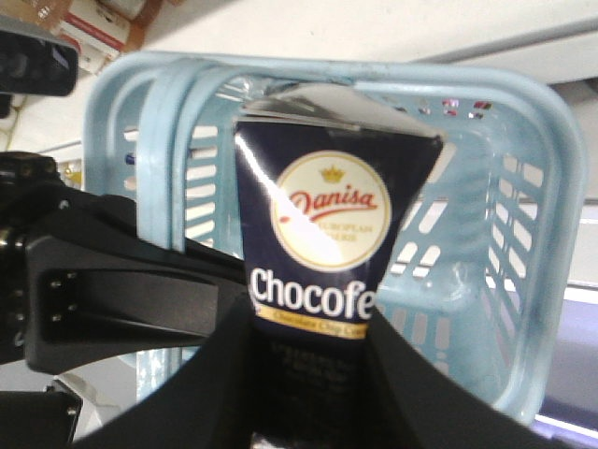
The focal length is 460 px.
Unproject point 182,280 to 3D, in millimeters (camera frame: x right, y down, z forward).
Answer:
(-38, 23, 152)

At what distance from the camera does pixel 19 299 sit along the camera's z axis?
0.149 metres

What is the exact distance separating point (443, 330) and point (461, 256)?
0.194 feet

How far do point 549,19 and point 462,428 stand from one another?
0.879 ft

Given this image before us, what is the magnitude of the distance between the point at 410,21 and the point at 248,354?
0.312 m

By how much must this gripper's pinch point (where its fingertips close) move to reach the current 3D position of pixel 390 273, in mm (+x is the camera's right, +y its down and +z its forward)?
(78, 24, 266)

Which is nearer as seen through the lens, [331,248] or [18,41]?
[331,248]

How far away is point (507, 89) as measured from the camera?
0.575ft

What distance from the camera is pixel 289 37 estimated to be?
0.448 metres

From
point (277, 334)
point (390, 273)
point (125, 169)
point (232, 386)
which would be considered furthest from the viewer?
point (390, 273)

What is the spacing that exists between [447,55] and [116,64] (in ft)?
0.676

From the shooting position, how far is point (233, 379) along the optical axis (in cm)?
7.7

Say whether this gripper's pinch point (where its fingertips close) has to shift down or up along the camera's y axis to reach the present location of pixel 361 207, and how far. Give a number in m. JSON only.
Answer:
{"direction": "up", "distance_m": 0.030}

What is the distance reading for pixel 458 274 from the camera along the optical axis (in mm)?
366

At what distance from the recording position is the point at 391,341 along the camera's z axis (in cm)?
8.9

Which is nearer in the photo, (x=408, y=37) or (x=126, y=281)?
(x=126, y=281)

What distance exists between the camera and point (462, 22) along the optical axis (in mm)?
304

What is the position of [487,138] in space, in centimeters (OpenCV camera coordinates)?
(12.5, -4.6, 30.5)

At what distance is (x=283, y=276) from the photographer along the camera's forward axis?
92 millimetres

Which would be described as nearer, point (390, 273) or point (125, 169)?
point (125, 169)

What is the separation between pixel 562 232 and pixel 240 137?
5.68 inches

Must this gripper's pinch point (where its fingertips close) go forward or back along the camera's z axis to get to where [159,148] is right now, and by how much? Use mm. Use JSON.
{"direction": "forward", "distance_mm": 20}

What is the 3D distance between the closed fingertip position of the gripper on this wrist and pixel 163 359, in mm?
68

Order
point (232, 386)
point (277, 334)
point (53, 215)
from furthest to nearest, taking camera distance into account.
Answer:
point (53, 215)
point (277, 334)
point (232, 386)

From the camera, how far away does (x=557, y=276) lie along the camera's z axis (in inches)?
6.97

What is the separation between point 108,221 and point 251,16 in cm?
41.2

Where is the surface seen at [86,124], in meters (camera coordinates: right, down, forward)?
(-0.119, -0.048, 0.261)
